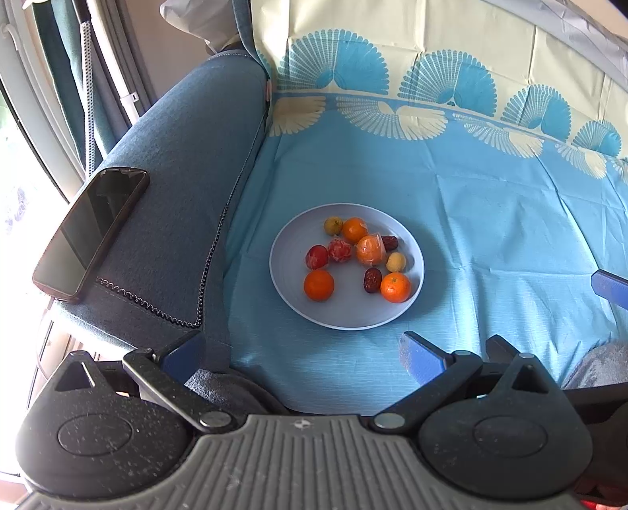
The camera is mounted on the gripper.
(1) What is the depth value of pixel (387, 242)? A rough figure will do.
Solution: 40 cm
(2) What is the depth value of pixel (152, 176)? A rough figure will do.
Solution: 29 cm
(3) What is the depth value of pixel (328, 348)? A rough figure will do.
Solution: 33 cm
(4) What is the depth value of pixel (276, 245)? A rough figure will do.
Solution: 39 cm
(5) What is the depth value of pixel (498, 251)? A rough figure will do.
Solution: 41 cm
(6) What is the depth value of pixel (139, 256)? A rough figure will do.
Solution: 25 cm
